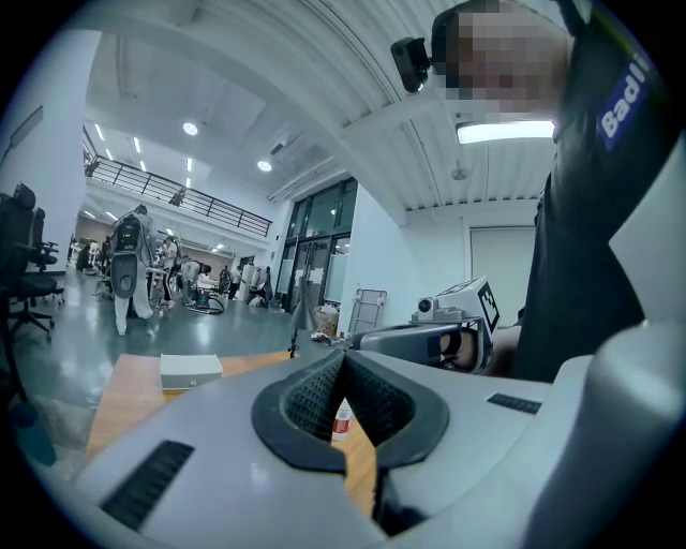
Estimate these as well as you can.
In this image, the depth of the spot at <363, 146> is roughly 161.4 cm.
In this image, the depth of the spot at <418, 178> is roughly 202.1 cm.
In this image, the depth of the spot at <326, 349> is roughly 248.5 cm.
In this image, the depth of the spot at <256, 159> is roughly 395.5 cm.
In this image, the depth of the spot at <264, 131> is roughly 309.8 cm.
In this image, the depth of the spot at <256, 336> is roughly 240.4 cm.
